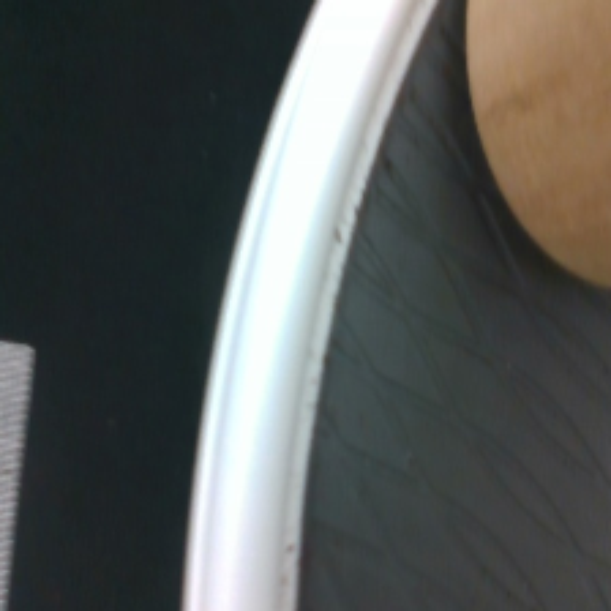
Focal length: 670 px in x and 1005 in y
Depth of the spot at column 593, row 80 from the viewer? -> I'd say 8.3cm.
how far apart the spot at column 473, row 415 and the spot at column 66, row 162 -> It's about 21.9cm.
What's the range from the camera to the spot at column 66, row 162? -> Roughly 28.6cm.
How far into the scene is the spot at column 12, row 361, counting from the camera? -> I'd say 27.8cm.
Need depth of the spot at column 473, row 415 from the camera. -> I'd estimate 12.2cm.
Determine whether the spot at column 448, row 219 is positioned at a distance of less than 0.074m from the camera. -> no
